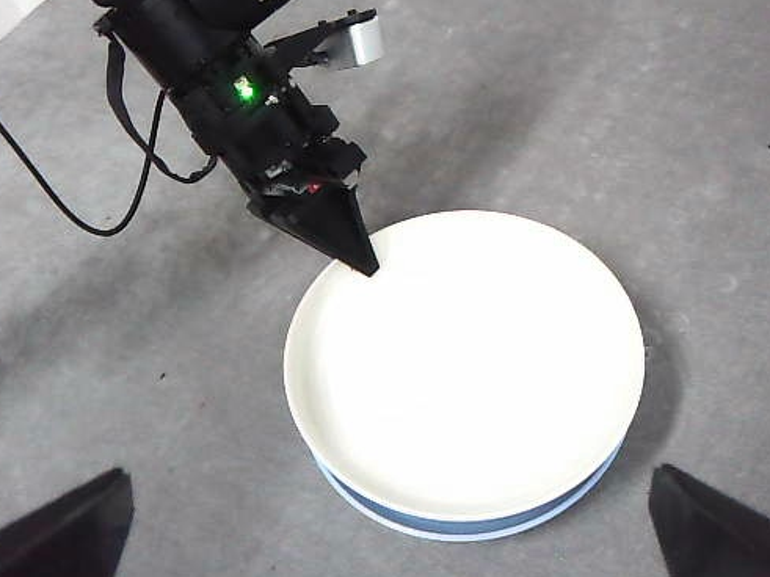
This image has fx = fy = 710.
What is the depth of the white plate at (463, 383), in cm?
40.3
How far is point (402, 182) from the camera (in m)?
0.554
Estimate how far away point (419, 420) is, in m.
0.411
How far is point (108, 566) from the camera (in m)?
0.113
